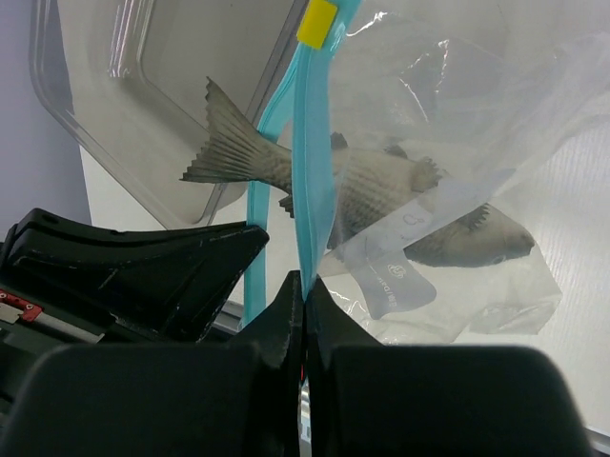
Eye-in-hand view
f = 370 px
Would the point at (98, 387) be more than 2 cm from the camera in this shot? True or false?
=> true
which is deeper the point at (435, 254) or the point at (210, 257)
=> the point at (435, 254)
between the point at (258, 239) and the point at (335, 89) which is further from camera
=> the point at (335, 89)
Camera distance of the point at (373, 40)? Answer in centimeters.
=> 31.0 cm
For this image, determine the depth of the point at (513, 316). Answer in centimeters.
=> 31.2 cm
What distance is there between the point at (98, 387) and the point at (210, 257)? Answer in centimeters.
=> 18.1 cm
